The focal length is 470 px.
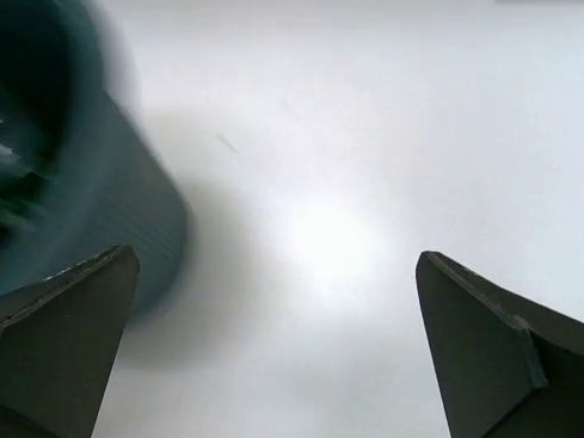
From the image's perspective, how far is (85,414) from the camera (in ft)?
0.390

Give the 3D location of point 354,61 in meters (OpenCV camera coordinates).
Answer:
(0.066, -0.168, 0.495)

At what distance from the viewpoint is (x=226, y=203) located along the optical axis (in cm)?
46.0

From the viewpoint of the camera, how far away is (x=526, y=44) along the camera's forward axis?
0.483 m

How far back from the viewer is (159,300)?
43.2cm

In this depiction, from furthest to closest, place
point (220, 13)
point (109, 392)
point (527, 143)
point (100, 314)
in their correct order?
1. point (220, 13)
2. point (527, 143)
3. point (109, 392)
4. point (100, 314)

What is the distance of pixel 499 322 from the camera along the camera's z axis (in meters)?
0.090

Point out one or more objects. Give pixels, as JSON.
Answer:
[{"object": "bin", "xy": [91, 216]}]

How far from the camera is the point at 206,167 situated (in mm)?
474

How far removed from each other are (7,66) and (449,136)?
1.251 ft

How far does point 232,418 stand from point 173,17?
43.4cm

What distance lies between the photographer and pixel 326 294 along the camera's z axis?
424 millimetres

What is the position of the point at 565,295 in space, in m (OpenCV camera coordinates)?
(0.238, 0.066, 0.403)

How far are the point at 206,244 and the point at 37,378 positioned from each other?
0.353 metres

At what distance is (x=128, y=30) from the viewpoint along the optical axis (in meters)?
0.536

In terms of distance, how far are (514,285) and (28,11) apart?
422mm

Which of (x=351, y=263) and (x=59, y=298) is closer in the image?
(x=59, y=298)

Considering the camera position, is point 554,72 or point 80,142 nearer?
point 80,142
